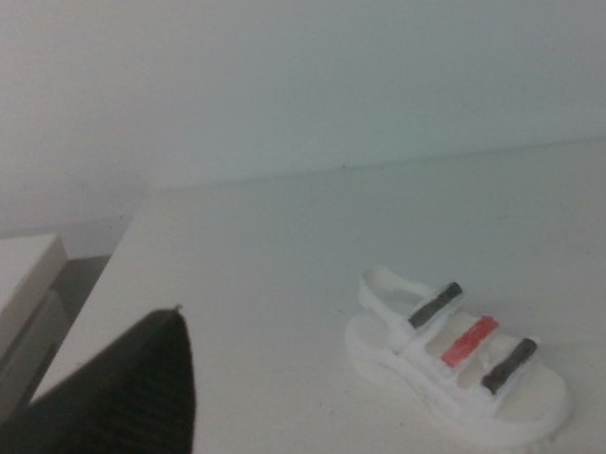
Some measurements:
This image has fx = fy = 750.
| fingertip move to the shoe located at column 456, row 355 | Right: 1 inch, then down: 6 inches, then forward: 8 inches |
